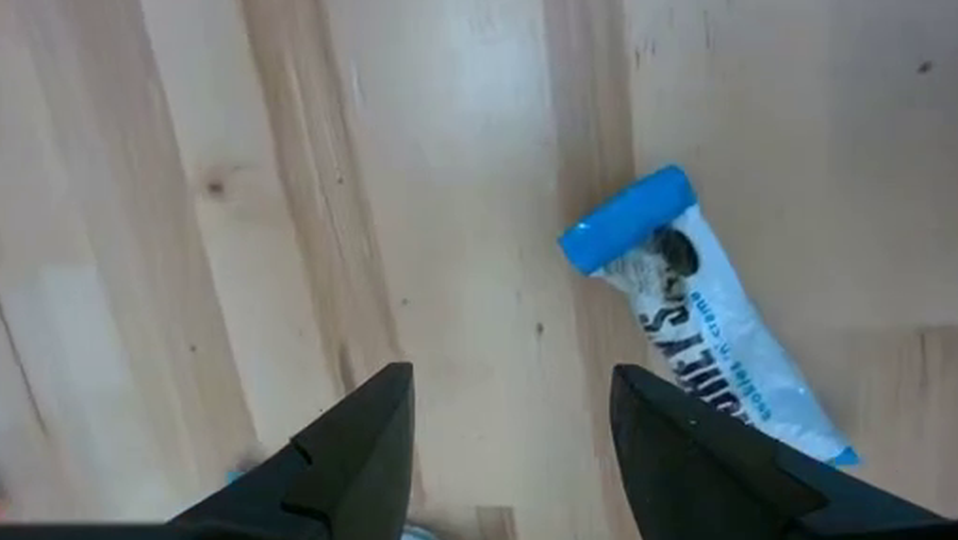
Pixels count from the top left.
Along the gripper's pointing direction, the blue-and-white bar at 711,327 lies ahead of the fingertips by 1.5 in.
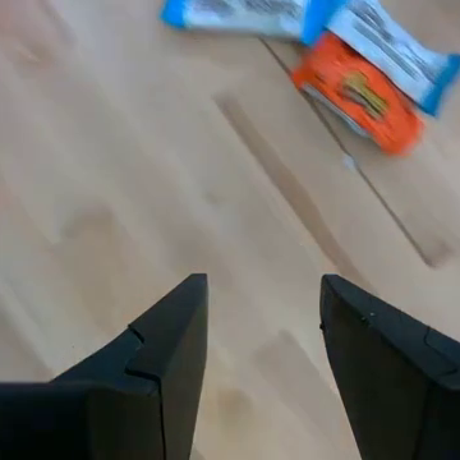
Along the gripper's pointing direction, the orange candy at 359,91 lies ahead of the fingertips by 5.5 in.
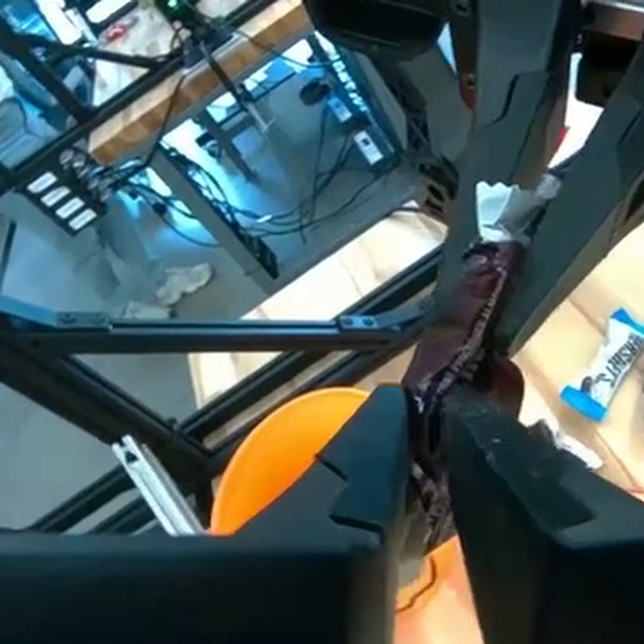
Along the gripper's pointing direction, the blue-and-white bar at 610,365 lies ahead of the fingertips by 11.6 in.
